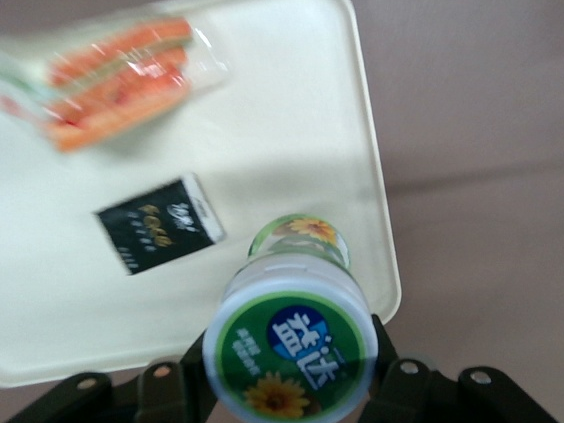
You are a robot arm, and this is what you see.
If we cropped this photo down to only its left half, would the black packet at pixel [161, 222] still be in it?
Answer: yes
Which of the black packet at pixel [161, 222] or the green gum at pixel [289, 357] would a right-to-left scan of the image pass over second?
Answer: the black packet
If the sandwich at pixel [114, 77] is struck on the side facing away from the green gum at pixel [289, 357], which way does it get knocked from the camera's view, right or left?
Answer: right
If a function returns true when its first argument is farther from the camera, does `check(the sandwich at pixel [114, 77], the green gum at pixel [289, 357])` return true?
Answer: yes
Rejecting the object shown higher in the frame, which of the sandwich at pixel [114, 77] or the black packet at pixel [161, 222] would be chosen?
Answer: the black packet
